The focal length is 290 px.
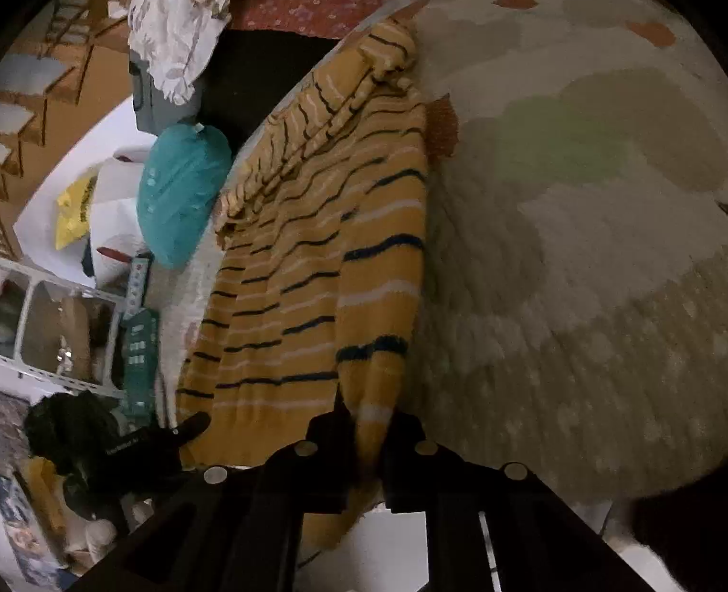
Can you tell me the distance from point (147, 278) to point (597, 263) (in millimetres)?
1043

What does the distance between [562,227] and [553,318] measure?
50 millimetres

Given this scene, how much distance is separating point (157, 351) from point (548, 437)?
85.4cm

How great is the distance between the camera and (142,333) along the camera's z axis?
641 millimetres

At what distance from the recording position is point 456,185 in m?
0.184

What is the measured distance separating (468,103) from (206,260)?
573mm

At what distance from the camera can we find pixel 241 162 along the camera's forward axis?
0.573 m

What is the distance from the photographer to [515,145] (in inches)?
6.26

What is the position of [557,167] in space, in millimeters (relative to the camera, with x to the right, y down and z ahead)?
(116, -79, 137)

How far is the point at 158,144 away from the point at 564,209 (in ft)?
2.604

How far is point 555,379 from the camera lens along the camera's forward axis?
0.399ft

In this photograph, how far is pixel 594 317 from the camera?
0.370 ft

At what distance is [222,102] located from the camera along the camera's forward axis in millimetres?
532

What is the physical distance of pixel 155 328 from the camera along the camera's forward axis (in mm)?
665

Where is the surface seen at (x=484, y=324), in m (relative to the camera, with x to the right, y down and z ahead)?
(0.067, 0.015, 0.153)

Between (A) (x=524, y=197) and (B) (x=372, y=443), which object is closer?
(B) (x=372, y=443)

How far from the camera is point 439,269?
179 mm

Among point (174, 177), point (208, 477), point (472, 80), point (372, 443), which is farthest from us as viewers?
point (174, 177)

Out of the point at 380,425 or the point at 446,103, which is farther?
the point at 446,103

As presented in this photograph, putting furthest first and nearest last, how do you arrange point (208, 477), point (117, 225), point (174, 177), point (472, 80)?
point (117, 225) → point (174, 177) → point (472, 80) → point (208, 477)

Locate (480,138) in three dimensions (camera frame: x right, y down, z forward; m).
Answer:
(0.084, -0.114, 0.179)

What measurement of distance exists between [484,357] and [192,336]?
0.566 m

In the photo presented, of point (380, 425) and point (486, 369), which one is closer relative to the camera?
point (380, 425)
